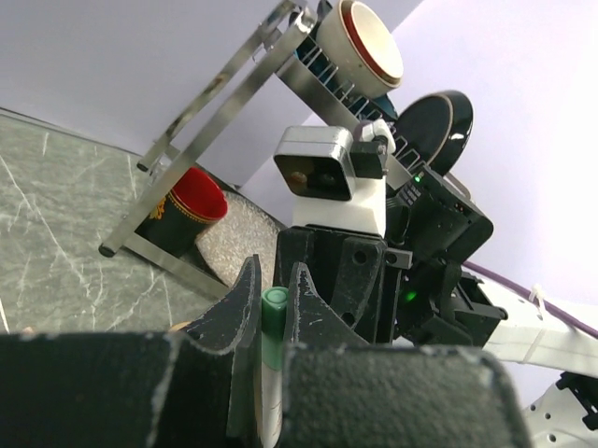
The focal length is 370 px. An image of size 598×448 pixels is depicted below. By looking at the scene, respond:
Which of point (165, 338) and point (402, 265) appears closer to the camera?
point (165, 338)

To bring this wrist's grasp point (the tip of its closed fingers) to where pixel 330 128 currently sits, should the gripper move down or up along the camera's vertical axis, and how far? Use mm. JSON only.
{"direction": "up", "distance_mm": 71}

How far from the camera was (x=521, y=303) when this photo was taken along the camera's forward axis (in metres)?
0.323

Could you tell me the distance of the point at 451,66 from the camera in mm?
808

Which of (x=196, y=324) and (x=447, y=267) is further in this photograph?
(x=447, y=267)

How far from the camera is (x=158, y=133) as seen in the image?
0.765 m

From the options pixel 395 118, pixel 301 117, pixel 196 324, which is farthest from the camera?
pixel 301 117

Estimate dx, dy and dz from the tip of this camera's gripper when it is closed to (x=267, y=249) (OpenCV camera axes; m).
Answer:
(-0.057, 0.031, 0.624)

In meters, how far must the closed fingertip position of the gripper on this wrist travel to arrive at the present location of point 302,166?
0.076

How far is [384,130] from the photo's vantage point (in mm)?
210

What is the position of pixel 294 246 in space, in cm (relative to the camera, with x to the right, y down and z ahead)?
(-0.2, 1.2, 20.9)

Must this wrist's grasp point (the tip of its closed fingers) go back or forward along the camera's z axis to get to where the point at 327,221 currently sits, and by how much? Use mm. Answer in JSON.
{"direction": "forward", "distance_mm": 74}

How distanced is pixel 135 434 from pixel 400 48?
3.257 feet

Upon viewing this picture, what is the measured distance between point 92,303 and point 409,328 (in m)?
0.372

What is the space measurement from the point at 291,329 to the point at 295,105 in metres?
0.898

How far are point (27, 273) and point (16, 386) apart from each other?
1.544 ft

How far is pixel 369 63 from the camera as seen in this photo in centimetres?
46.7

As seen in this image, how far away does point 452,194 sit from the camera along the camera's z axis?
25.7cm

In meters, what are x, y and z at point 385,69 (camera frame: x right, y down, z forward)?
(0.116, -0.208, 0.482)

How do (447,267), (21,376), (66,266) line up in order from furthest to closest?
1. (66,266)
2. (447,267)
3. (21,376)

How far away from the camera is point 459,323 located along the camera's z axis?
28.8cm

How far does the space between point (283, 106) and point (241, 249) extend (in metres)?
0.397

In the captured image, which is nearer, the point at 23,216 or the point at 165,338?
the point at 165,338

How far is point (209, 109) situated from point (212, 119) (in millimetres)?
372

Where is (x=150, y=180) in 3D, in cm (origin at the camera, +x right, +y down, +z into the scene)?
(-28.5, -8.9, 70.8)

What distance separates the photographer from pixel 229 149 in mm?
922

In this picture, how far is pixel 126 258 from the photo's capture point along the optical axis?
0.533 meters
